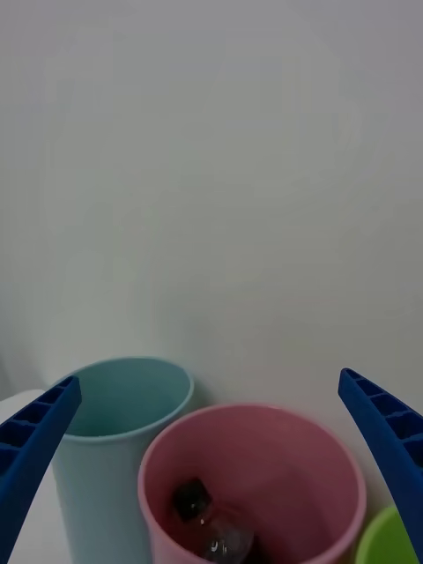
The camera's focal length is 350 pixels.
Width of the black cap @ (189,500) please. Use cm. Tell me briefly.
The true width of the black cap @ (189,500) is 3.1 centimetres.

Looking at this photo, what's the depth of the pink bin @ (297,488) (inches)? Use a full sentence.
Looking through the camera, the pink bin @ (297,488) is about 12.5 inches away.

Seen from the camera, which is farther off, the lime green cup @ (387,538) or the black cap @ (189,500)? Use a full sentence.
Depth comparison of the lime green cup @ (387,538) and the black cap @ (189,500): the farther is the black cap.

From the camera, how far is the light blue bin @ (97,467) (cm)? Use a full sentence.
The camera sees the light blue bin @ (97,467) at a depth of 31.4 centimetres.

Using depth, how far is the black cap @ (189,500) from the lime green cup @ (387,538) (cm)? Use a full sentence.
Going straight from the black cap @ (189,500) to the lime green cup @ (387,538) covers 16.2 centimetres.

